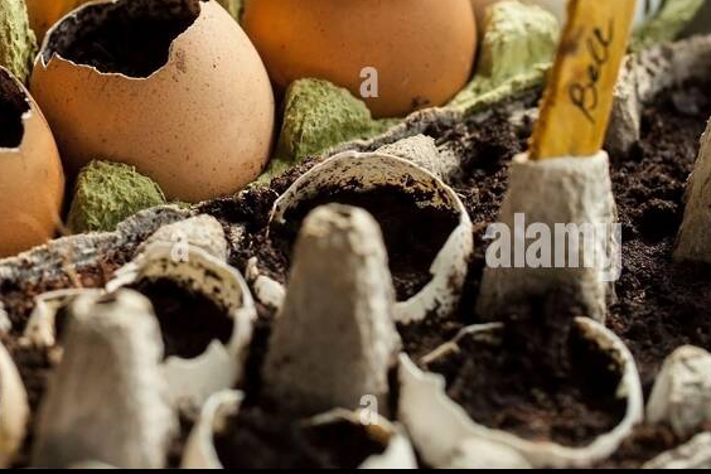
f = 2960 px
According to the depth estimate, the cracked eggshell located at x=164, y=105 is 0.565 metres from the camera.
